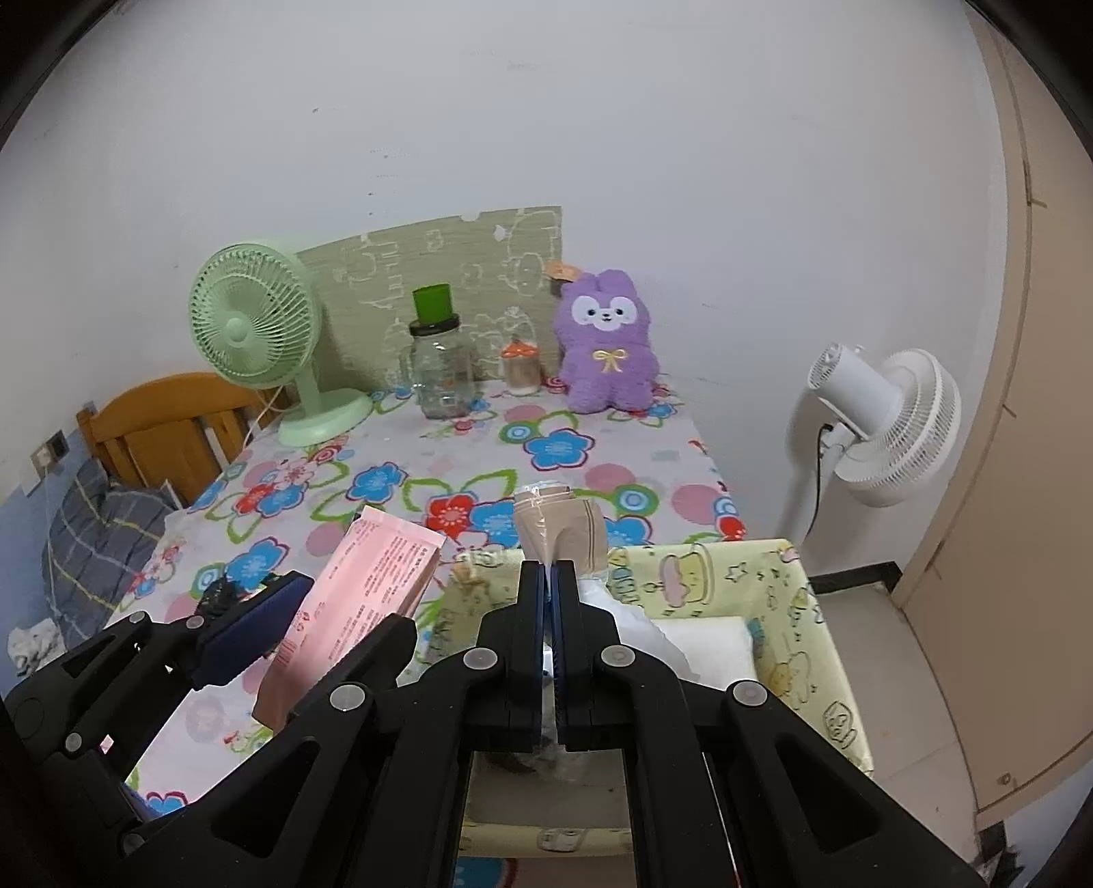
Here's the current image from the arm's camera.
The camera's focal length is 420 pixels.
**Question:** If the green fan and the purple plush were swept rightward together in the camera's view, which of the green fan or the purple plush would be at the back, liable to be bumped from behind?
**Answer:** the green fan

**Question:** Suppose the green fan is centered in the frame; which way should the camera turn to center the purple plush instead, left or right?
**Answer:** right

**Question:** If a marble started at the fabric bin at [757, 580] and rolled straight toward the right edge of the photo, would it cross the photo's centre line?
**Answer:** no

